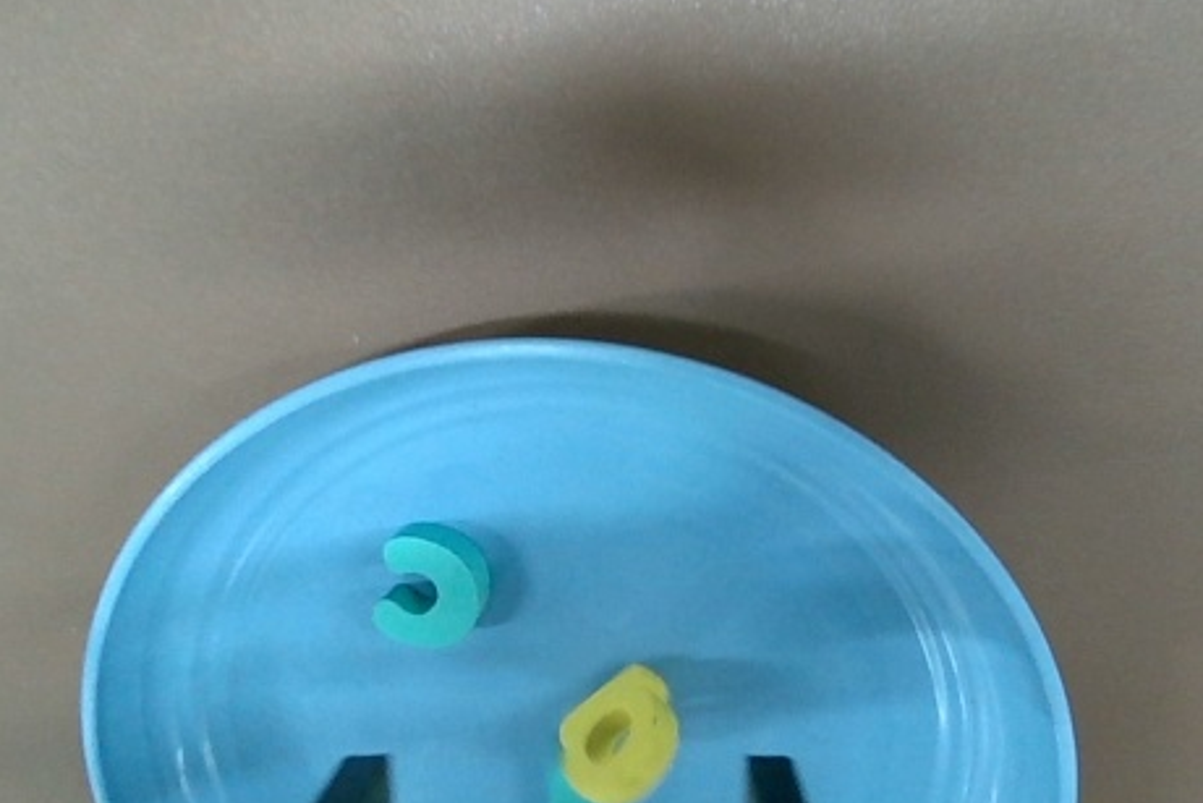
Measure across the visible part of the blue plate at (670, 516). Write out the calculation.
Actual span ~ 18.7 cm
Edge pixels: (84, 689), (1060, 689)
Span in pixels = 1060 - 84 = 976 px
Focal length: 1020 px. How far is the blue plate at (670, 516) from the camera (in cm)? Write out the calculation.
Distance from the camera = focal length * actual span / span in pixels = 1020 * 18.7 / 976 = 19.5 cm
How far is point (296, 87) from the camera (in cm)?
17.7
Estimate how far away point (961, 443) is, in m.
0.191
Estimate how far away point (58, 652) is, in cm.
22.6
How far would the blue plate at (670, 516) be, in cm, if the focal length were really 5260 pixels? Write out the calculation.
Distance from the camera = focal length * actual span / span in pixels = 5260 * 18.7 / 976 = 100.8 cm
